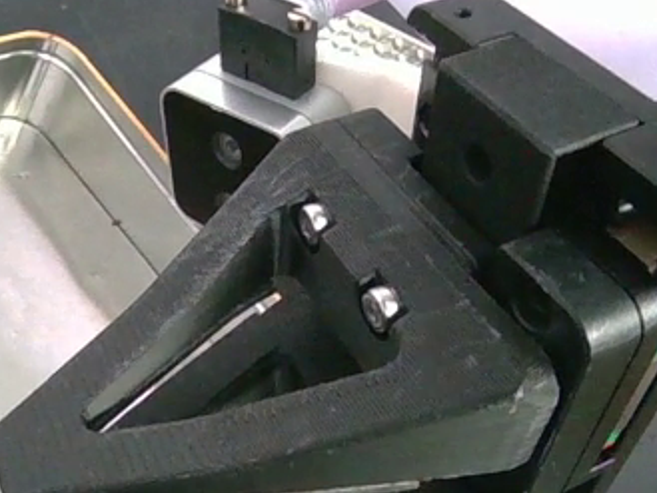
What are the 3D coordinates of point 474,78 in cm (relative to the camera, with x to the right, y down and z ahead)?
(2.1, -2.4, 11.9)

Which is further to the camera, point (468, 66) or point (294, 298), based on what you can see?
point (294, 298)

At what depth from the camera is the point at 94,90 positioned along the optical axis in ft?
1.07

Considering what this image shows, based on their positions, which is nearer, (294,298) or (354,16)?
(294,298)

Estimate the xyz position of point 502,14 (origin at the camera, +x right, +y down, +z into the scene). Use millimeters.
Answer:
(27, -37, 132)

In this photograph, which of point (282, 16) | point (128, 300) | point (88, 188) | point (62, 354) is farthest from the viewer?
point (88, 188)

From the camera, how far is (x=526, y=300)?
0.11 meters

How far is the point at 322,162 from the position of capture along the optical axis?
0.14 metres

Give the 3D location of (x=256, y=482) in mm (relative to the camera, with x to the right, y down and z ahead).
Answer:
(-10, 34, 110)

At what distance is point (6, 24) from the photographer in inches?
15.38

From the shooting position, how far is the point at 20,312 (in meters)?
0.30

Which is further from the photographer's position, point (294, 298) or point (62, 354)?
point (62, 354)

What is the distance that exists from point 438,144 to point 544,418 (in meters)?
0.04

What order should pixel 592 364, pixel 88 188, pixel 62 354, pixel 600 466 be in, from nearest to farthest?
pixel 592 364
pixel 600 466
pixel 62 354
pixel 88 188

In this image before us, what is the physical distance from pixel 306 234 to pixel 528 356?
0.141 ft

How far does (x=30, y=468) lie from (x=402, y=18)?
579 mm

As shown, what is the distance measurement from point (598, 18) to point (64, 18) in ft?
1.32

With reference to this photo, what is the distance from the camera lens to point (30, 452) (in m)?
0.11

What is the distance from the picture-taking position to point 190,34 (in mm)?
474

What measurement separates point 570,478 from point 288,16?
0.356 feet

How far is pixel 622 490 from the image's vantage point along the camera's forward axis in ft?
1.50

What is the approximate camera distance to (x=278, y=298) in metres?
0.15

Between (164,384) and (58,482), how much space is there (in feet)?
0.09
